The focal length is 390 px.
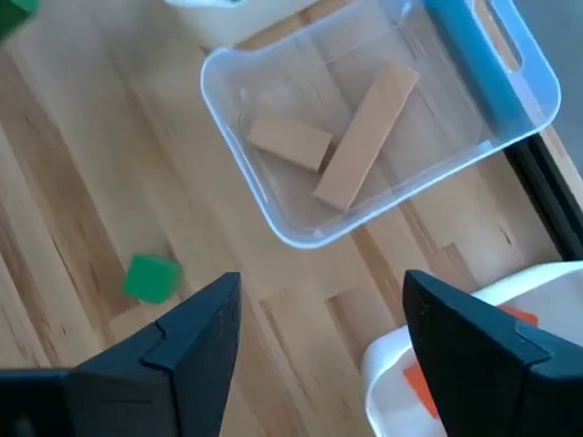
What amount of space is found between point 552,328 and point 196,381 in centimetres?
32.7

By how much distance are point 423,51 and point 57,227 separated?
334mm

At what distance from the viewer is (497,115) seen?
30.6cm

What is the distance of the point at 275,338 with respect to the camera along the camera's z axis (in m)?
0.314

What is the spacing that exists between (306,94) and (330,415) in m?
0.259

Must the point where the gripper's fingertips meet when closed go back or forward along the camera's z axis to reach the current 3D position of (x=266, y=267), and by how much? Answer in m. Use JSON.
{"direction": "forward", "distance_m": 0.208}

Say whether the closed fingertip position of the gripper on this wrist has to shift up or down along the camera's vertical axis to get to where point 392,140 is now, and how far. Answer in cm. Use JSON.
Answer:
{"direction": "up", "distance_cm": 8.2}

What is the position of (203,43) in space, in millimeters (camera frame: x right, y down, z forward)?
(-72, -144, 322)

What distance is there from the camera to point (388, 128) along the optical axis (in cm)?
30.3

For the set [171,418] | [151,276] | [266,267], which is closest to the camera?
[171,418]

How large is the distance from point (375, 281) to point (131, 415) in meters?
0.283

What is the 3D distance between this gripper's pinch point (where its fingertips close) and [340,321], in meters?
0.216

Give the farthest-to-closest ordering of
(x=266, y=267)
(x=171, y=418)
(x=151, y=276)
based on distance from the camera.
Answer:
(x=266, y=267), (x=151, y=276), (x=171, y=418)

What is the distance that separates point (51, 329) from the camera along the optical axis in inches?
12.50

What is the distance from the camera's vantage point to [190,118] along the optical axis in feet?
1.070

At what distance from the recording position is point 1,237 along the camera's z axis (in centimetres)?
32.3

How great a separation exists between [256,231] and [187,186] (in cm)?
6.8

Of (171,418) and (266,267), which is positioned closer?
(171,418)

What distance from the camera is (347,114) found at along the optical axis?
0.322 metres

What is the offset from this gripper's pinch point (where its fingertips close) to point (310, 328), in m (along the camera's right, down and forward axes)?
(0.005, 0.069, 0.204)

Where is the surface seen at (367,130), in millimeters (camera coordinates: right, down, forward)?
(58, -67, 303)

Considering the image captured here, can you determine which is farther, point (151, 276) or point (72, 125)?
point (72, 125)

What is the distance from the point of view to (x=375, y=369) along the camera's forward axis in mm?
246

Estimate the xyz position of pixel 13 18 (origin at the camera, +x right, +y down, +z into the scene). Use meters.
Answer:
(-0.149, -0.107, 0.208)

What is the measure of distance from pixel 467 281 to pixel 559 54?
1136 mm

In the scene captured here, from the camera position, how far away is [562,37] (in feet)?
3.677
